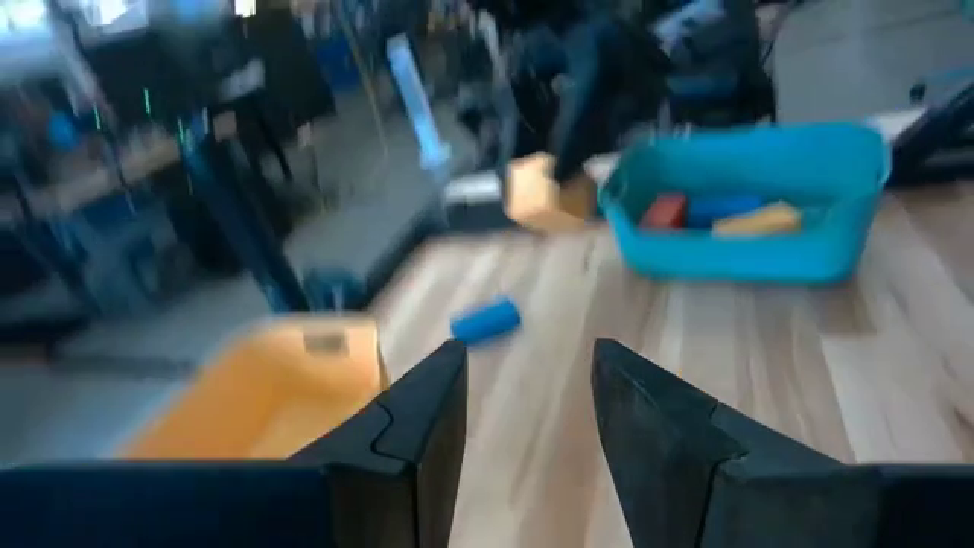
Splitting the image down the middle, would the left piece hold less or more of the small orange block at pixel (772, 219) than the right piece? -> less
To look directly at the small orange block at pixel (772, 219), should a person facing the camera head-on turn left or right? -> left
